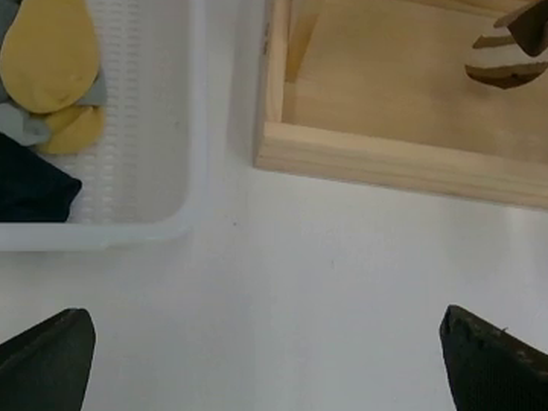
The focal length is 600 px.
how far away is point 221,258 from the camera in this shot
~47.2 centimeters.
How far off is the striped sock seen at 533,31 from whoever took this picture?
~43.1 centimeters.
Estimate the distance between the camera and point 95,209.
~46.6 centimeters.
How much deeper does point 457,43 sit in the image than point 198,373?
~18.7 centimeters.
Compute the depth of point 324,405 in camera coordinates.
~43.5 centimeters.
